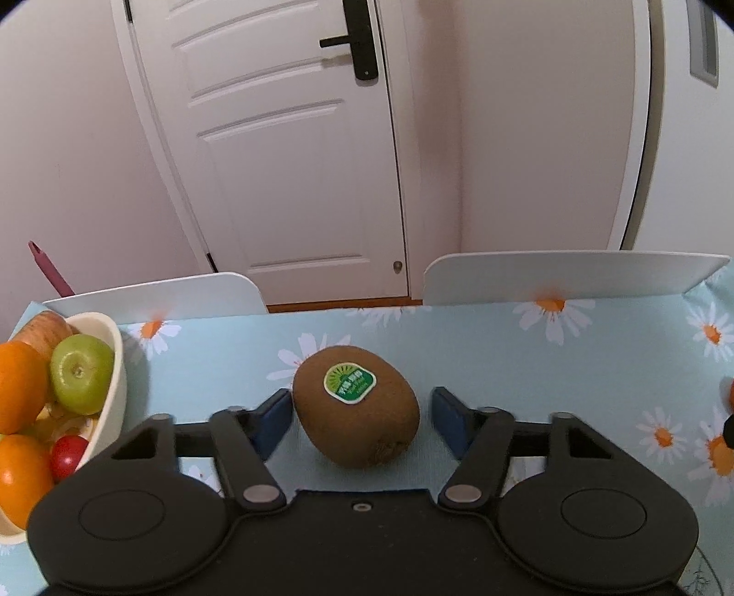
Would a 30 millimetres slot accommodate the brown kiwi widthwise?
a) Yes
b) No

b) No

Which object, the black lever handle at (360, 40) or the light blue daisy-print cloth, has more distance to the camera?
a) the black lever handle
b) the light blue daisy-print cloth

a) the black lever handle

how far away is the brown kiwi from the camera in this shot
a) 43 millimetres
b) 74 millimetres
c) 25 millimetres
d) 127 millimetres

d) 127 millimetres

